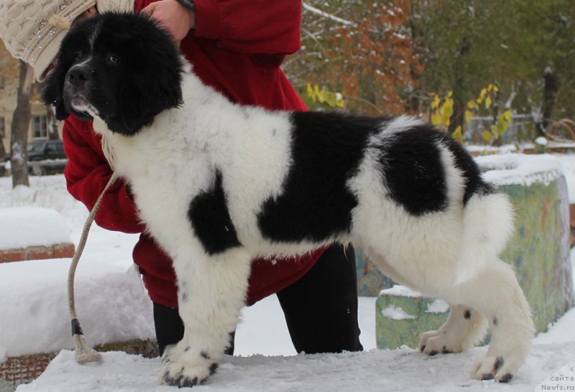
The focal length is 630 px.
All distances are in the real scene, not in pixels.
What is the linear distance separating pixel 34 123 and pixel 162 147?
40314mm

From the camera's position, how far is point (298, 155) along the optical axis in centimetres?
233

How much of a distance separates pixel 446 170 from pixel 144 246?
1398mm

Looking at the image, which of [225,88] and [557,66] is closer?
[225,88]

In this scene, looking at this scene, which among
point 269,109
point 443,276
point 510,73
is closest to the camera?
point 443,276

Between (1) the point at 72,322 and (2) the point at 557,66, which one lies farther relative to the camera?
(2) the point at 557,66

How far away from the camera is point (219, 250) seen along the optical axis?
227 cm

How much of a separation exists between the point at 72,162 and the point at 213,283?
40.1 inches

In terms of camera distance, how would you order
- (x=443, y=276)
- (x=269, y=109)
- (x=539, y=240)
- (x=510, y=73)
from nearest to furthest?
(x=443, y=276), (x=269, y=109), (x=539, y=240), (x=510, y=73)

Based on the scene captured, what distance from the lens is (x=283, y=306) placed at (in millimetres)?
3100

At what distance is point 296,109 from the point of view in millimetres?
2988

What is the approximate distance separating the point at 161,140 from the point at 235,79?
57 centimetres

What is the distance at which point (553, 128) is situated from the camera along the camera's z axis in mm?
29516

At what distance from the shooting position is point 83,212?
1260 centimetres

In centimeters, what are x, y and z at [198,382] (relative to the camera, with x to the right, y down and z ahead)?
(-33, 68, 230)

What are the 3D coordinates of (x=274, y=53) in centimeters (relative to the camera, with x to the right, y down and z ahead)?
(-5, -61, 270)

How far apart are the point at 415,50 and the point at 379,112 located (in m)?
10.8

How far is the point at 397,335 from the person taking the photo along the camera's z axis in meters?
5.03

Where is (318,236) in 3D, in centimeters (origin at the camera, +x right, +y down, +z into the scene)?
(12, 15, 237)

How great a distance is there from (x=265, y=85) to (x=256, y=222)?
2.61 ft

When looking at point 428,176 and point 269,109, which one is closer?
point 428,176

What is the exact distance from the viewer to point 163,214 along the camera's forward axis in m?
2.30

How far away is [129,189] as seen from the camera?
2.61 m
